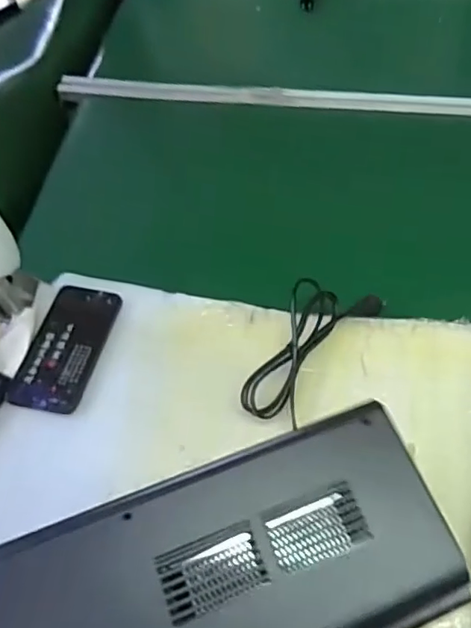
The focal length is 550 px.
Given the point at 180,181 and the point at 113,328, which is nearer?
the point at 113,328

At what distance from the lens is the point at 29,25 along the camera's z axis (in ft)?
3.627

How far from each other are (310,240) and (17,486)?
20.60 inches

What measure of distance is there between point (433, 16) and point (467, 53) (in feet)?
0.356

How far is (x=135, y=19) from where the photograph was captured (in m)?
1.193

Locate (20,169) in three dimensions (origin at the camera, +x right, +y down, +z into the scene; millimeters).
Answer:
(-308, -205, 888)

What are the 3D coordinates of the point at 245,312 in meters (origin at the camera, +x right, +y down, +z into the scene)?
(0.018, 0.003, 0.656)

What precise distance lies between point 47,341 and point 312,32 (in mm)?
931

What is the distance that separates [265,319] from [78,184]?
0.332 metres

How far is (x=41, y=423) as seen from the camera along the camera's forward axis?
59.4 centimetres

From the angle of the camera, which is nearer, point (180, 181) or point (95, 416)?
point (95, 416)

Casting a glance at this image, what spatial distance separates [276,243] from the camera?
0.839 metres

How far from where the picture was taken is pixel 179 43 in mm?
1237

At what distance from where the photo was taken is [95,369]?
2.054ft

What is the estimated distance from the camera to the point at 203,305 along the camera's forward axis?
0.654 meters

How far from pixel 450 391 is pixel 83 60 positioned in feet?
2.914

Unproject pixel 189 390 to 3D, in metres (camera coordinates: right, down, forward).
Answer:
(-0.045, 0.087, 0.602)

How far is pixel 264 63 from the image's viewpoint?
125.7cm

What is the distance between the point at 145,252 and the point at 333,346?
1.000 ft

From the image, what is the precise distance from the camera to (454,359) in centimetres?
58.7
